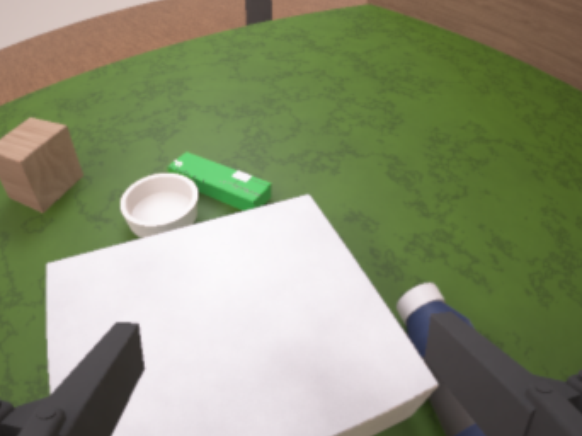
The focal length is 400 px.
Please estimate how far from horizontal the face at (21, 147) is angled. 1°
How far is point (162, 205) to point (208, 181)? 4.6 cm
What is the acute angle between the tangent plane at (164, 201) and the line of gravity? 89°
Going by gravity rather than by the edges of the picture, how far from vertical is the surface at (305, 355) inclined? 90°
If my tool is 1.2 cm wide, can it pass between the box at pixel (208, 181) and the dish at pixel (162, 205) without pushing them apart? No
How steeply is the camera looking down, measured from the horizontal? 44°
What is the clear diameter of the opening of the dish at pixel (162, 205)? 5.9 cm
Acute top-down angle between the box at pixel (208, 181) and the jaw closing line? 33°
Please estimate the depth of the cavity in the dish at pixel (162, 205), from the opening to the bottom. 1.6 cm
